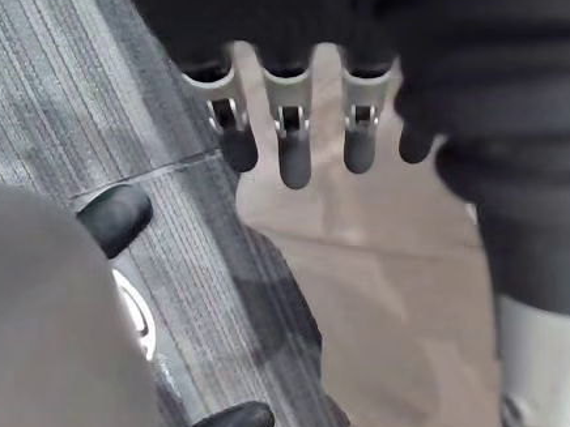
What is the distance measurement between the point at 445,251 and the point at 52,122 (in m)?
0.529

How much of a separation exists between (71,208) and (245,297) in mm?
266

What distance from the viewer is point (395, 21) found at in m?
0.062

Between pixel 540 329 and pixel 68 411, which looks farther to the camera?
pixel 68 411

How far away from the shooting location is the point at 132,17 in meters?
0.582

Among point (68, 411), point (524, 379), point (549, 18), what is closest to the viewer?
point (549, 18)

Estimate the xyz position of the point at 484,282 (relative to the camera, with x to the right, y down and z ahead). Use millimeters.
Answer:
(116, 40, 217)

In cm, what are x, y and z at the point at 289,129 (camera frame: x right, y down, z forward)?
(0.2, -3.1, 14.7)

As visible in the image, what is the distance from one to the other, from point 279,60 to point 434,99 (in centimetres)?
4.6

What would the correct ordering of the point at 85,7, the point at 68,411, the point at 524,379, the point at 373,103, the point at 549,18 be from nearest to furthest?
the point at 549,18, the point at 524,379, the point at 373,103, the point at 68,411, the point at 85,7

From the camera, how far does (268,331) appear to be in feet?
2.092

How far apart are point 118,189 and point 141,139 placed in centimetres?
12.5

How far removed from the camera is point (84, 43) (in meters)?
0.566

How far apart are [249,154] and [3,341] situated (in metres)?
0.115

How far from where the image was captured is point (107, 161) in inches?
22.58

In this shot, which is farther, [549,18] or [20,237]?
[20,237]

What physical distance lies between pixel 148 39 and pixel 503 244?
2.020ft

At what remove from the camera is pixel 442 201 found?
0.224 meters

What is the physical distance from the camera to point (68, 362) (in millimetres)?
177

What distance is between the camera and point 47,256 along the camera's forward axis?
0.653 feet

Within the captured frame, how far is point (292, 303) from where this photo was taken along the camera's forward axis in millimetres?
649

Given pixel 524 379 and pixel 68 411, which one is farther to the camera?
pixel 68 411

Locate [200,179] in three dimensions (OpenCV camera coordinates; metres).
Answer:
(-0.123, -0.050, 0.610)
